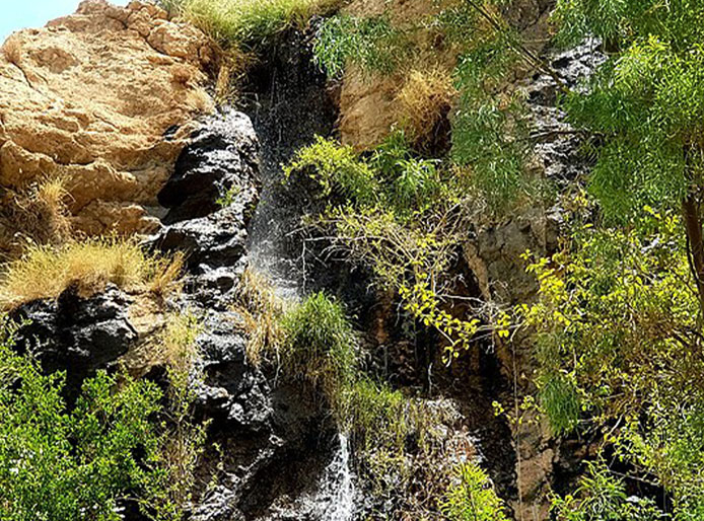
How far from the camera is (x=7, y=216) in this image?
847 cm

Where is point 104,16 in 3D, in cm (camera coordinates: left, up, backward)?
(292, 288, -1063)

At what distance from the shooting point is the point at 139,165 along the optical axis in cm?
931

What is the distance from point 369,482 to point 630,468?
198 centimetres

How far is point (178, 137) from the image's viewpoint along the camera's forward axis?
31.2 feet

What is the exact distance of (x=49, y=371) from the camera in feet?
23.4

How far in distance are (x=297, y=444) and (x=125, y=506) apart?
1.51 metres

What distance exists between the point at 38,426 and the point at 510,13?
625 cm

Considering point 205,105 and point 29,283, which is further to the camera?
point 205,105

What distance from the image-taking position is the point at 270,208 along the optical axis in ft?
32.3

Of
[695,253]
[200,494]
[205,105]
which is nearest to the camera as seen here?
[695,253]

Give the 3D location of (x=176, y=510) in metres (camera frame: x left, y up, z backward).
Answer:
(1.21, -1.72, -6.04)

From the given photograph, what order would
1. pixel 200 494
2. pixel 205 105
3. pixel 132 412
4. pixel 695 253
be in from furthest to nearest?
pixel 205 105 → pixel 200 494 → pixel 132 412 → pixel 695 253

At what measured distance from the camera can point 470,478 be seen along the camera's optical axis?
5.01 meters

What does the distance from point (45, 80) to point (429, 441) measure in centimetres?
558

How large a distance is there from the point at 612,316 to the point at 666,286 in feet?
1.20

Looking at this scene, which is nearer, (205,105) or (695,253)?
(695,253)

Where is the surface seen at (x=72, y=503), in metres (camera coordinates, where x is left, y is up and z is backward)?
(1.53, -1.33, -4.81)

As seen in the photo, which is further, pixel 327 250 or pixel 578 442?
pixel 327 250

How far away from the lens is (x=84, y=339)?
23.8 feet

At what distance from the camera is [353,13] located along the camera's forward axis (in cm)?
1097

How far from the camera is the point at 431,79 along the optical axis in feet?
31.4

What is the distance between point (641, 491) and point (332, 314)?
2.92 m
